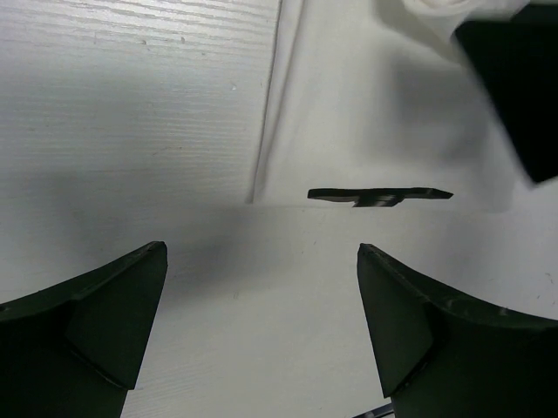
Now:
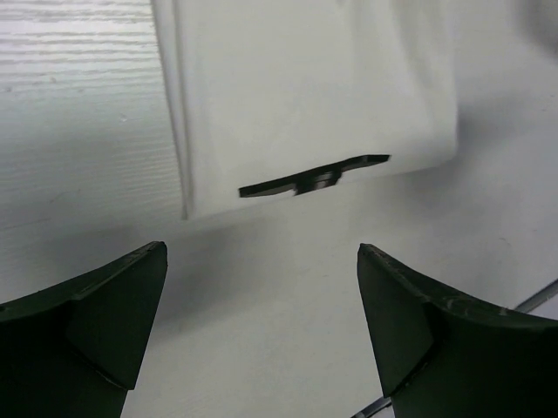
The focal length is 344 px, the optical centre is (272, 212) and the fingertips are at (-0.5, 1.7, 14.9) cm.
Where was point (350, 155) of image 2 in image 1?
[417, 185]
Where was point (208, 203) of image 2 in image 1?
[277, 195]
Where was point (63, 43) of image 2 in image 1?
[199, 5]
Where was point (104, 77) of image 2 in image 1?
[226, 45]
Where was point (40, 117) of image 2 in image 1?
[163, 72]
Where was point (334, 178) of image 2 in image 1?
[395, 201]
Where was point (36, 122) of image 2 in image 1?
[158, 76]
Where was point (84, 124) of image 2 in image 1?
[198, 86]
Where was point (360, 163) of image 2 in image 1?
[423, 194]
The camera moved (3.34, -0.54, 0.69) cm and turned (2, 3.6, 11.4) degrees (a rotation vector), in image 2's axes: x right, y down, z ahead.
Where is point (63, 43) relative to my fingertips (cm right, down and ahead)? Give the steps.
Same point in image 1: (199, 5)
Lens distortion: small
Corrected for the turn = (199, 5) rotated by (-2, -3.6, -11.4) degrees = (139, 38)
Parallax in x = 139 - 63 = 76 px
Pixels from centre = 139 - 272 = -133 px
Depth = (focal length * move right - pixels from centre * move ahead) / parallax = (344 * 3.34 - (-133) * 0.69) / 76 = (1148.96 - (-91.77)) / 76 = 1240.73 / 76 = 16.3 cm
Right of the camera: about -10.1 cm
Down from the camera: about -8.2 cm
Offset = (right, down, depth) - fingertips = (-10.1, -8.2, 16.3) - (-0.5, 1.7, 14.9) = (-9.6, -9.9, 1.4) cm
If I closed now, would that point be between the fingertips? no
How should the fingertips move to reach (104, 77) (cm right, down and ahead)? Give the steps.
Same point in image 1: (226, 45)
Lens distortion: small
Corrected for the turn = (226, 45) rotated by (-2, -3.6, -11.4) degrees = (174, 72)
Parallax in x = 174 - 104 = 70 px
Pixels from centre = 174 - 272 = -98 px
Depth = (focal length * move right - pixels from centre * move ahead) / parallax = (344 * 3.34 - (-98) * 0.69) / 70 = (1148.96 - (-67.62)) / 70 = 1216.58 / 70 = 17.4 cm
Right of the camera = (x - centre x) * depth / focal length = (104 - 272) * 17.4 / 344 = -8.5 cm
Down from the camera = (y - centre y) * depth / focal length = (77 - 212) * 17.4 / 344 = -6.8 cm
Offset = (right, down, depth) - fingertips = (-8.5, -6.8, 17.4) - (-0.5, 1.7, 14.9) = (-8.0, -8.5, 2.5) cm
If I closed now, would that point be between the fingertips? no
